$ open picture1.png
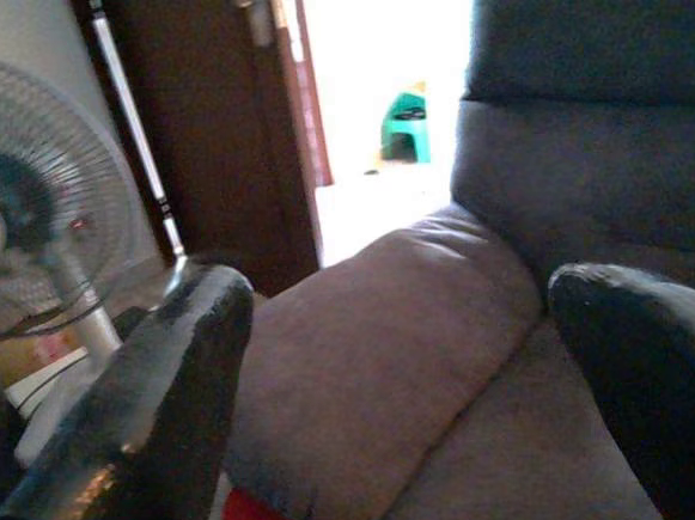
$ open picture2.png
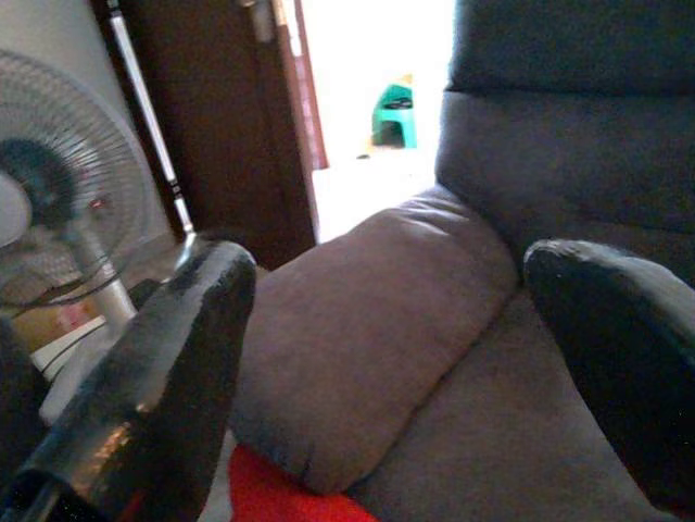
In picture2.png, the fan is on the left.
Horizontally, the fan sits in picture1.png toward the left.
